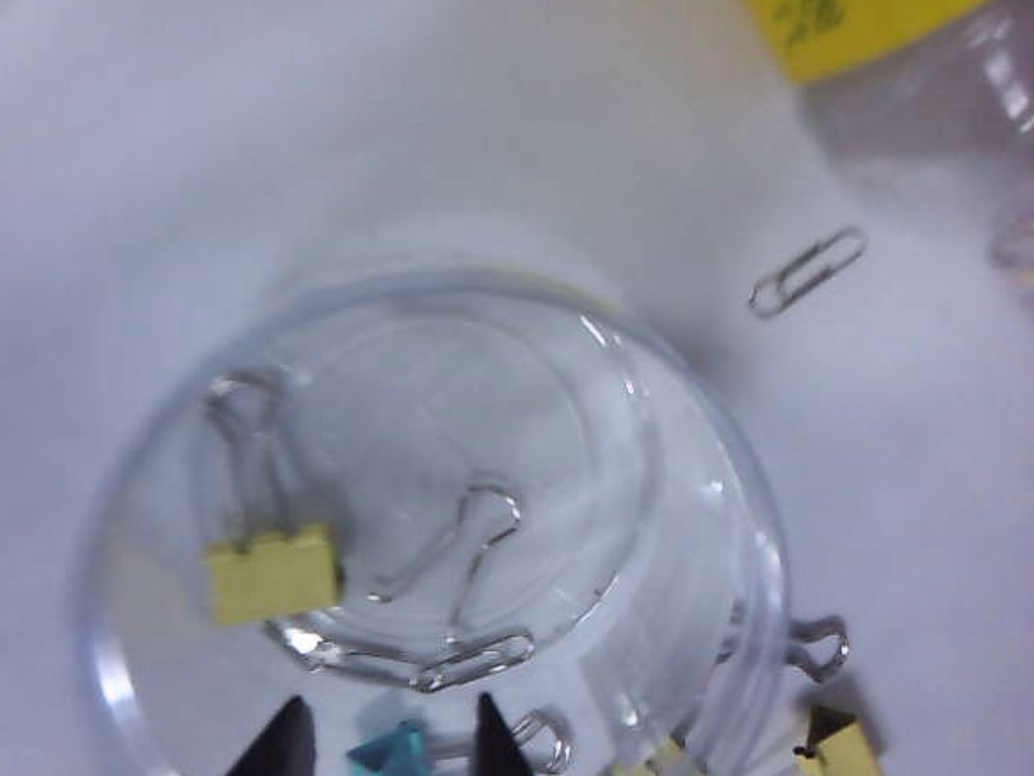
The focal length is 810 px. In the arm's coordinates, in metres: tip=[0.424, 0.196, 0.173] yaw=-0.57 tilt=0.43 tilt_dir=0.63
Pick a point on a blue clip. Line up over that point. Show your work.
Blue clip: pixel (390, 771)
Where the gripper would land: (380, 506)
Gap right in the image ~ 0.002 m
Gap up in the image ~ -0.059 m
Image right, in the arm's axes = (cos(yaw), sin(yaw)) = (cos(-0.57), sin(-0.57)) = (0.842, -0.540)
Image up, in the arm's axes = (-sin(yaw), cos(yaw)) = (0.540, 0.842)
Move = gap right * image right + gap up * image up = 0.002 * (0.842, -0.540) + (-0.059) * (0.540, 0.842) = (-0.030, -0.051) m
Goal = tip + move = (0.424, 0.196) + (-0.030, -0.051) = (0.394, 0.145) m
Length of the move = sqrt((-0.030)**2 + (-0.051)**2) = 0.059 m
Lined up before moving (within 0.02 m)? 0.059 >= 0.02, so no
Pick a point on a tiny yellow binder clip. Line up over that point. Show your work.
Tiny yellow binder clip: pixel (269, 572)
Where the gripper would land: (380, 506)
Gap right in the image ~ -0.022 m
Gap up in the image ~ -0.009 m
Image right, in the arm's axes = (cos(yaw), sin(yaw)) = (cos(-0.57), sin(-0.57)) = (0.842, -0.540)
Image up, in the arm's axes = (-sin(yaw), cos(yaw)) = (0.540, 0.842)
Move = gap right * image right + gap up * image up = -0.022 * (0.842, -0.540) + (-0.009) * (0.540, 0.842) = (-0.023, 0.004) m
Goal = tip + move = (0.424, 0.196) + (-0.023, 0.004) = (0.401, 0.200) m
Length of the move = sqrt((-0.023)**2 + 0.004**2) = 0.023 m
Lined up before moving (within 0.02 m)? 0.023 >= 0.02, so no
